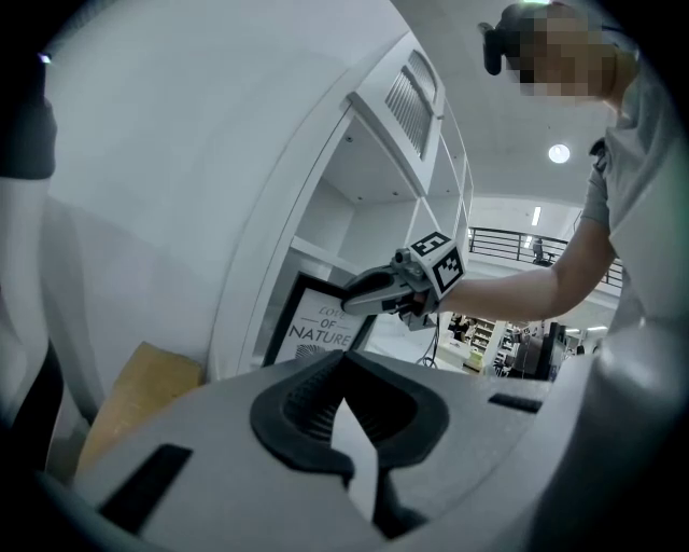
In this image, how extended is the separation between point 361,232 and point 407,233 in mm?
156

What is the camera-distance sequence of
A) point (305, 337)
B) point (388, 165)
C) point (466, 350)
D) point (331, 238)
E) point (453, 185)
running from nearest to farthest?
point (305, 337)
point (388, 165)
point (331, 238)
point (453, 185)
point (466, 350)

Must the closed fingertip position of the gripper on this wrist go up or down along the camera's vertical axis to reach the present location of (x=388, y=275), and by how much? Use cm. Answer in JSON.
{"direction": "up", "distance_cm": 4.9}

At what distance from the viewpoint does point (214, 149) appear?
9.85 inches

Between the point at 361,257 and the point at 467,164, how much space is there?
99.2cm

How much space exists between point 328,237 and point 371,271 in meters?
0.27

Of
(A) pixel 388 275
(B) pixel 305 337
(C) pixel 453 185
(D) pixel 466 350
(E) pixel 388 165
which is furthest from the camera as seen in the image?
(D) pixel 466 350

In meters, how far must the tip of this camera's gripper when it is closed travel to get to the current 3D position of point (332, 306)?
0.12

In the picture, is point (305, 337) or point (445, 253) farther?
point (305, 337)

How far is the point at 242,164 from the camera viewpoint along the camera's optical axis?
0.940ft

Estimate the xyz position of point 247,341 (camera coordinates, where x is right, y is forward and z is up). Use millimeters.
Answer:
(-127, 184, -89)

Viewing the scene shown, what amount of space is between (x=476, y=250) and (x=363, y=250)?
5403mm

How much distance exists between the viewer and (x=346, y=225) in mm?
539

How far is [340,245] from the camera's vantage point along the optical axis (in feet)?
1.77

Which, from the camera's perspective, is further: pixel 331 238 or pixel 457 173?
pixel 457 173

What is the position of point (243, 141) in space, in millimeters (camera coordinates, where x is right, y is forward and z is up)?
(-227, 272, 297)

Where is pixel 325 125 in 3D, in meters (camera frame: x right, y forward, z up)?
(-0.027, 0.185, 0.211)

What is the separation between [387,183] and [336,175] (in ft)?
0.46

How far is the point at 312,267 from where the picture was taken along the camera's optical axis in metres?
0.51

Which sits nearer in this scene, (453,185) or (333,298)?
(333,298)

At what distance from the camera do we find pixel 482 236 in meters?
4.01

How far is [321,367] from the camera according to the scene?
3.21 inches

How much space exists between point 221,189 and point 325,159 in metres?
0.26

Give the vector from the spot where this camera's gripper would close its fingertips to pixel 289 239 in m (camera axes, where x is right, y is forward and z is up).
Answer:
(-0.077, 0.085, 0.095)

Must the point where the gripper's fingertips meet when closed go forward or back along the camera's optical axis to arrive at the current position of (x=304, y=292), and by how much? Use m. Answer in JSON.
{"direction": "forward", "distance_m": 0.098}

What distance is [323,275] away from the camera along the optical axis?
53.8cm

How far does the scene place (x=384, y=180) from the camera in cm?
36.0
